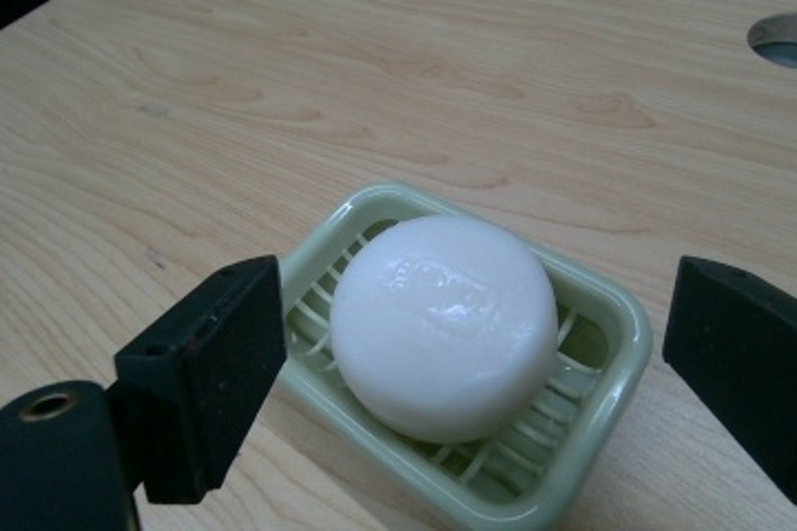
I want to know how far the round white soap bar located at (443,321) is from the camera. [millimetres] roughly 129 mm
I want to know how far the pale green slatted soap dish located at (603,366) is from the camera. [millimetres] roughly 146 mm
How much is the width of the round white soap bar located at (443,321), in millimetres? roughly 63 mm
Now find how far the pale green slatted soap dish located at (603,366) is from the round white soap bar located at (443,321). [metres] roughly 0.054 m
